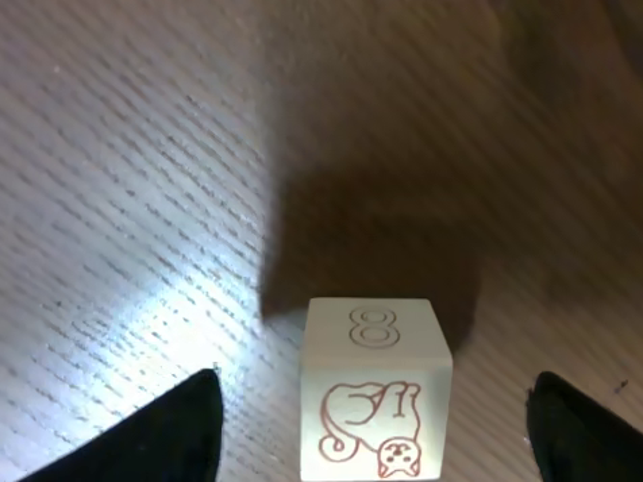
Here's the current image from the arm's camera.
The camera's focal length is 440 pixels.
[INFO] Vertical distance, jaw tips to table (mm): 22
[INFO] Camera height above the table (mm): 102
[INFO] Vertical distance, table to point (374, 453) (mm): 31
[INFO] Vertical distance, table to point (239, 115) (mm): 0
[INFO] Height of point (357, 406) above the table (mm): 31
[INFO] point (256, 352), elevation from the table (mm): 0
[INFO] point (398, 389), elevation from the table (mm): 31
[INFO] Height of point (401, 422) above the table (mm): 31
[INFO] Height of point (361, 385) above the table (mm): 31
